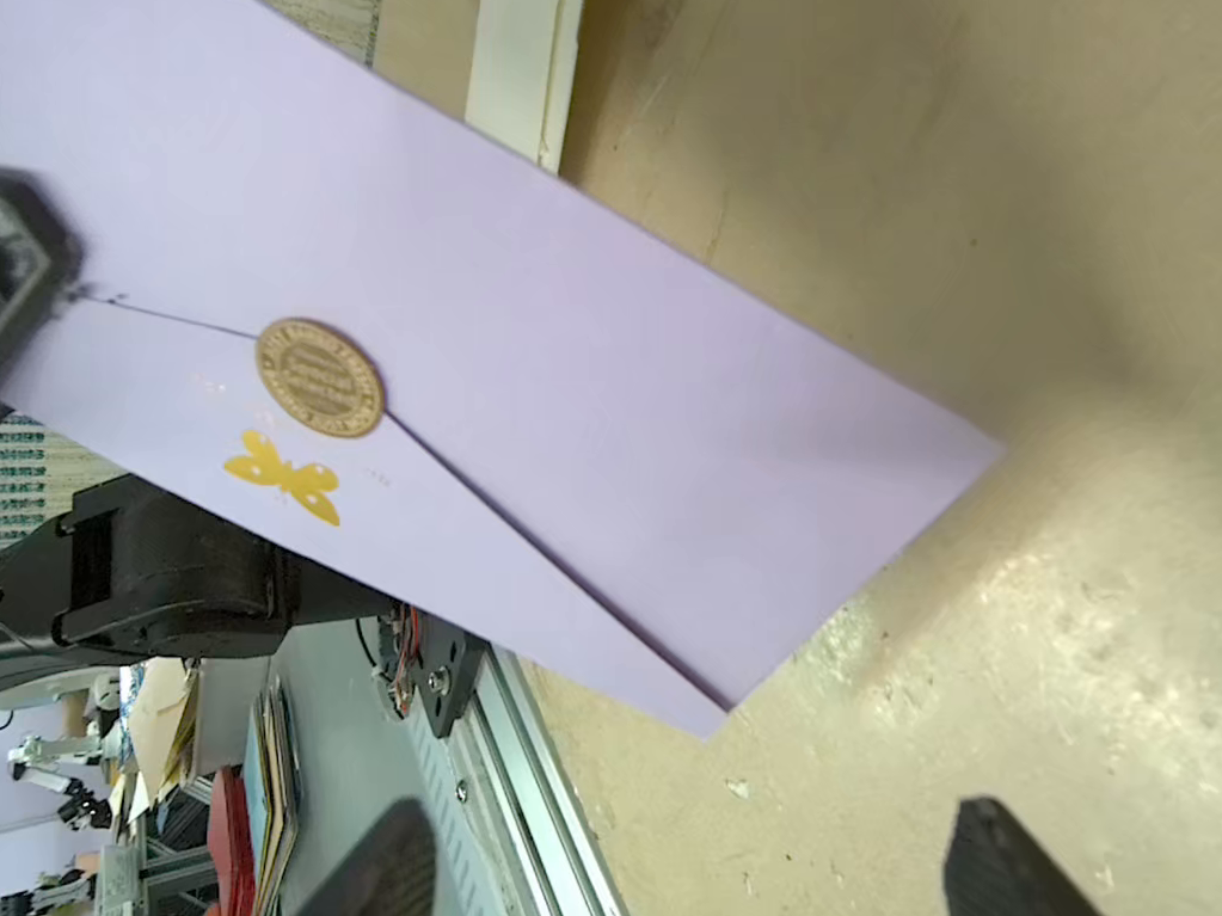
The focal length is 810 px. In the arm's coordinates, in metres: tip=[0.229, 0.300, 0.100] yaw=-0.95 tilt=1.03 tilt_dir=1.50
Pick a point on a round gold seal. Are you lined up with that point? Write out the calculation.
Round gold seal: pixel (318, 377)
Going straight down, the gripper lands at: (1072, 735)
Offset right in the image ≈ -0.082 m
Offset up in the image ≈ 0.061 m
Image right, in the arm's axes = (cos(yaw), sin(yaw)) = (cos(-0.95), sin(-0.95)) = (0.582, -0.813)
Image up, in the arm's axes = (-sin(yaw), cos(yaw)) = (0.813, 0.582)
Move = offset right × image right + offset up × image up = -0.082 × (0.582, -0.813) + 0.061 × (0.813, 0.582) = (0.002, 0.102) m
New position = tip + move = (0.229, 0.300) + (0.002, 0.102) = (0.231, 0.402) m
Length of the move = √(0.002² + 0.102²) = 0.102 m
Lined up (within 0.02 m)? 0.102 ≥ 0.02, so no
